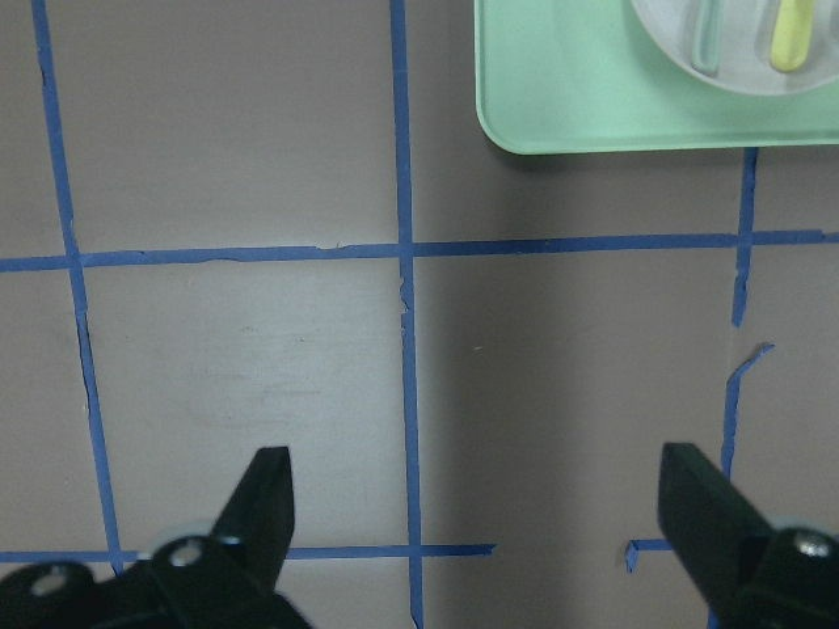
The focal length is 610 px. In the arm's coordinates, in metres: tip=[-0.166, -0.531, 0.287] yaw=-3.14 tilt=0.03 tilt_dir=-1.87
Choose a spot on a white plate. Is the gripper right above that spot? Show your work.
White plate: at (747, 72)
Going straight down, the gripper lands at: (451, 296)
Gap right in the image ~ 0.201 m
Gap up in the image ~ 0.151 m
Image right, in the arm's axes = (cos(yaw), sin(yaw)) = (cos(-3.14), sin(-3.14)) = (-1.000, -0.002)
Image up, in the arm's axes = (-sin(yaw), cos(yaw)) = (0.002, -1.000)
Move = gap right * image right + gap up * image up = 0.201 * (-1.000, -0.002) + 0.151 * (0.002, -1.000) = (-0.201, -0.151) m
Target = tip + move = (-0.166, -0.531) + (-0.201, -0.151) = (-0.367, -0.682) m
Distance to move = sqrt((-0.201)**2 + (-0.151)**2) = 0.251 m
Lined up (within 0.02 m)? 0.251 >= 0.02, so no
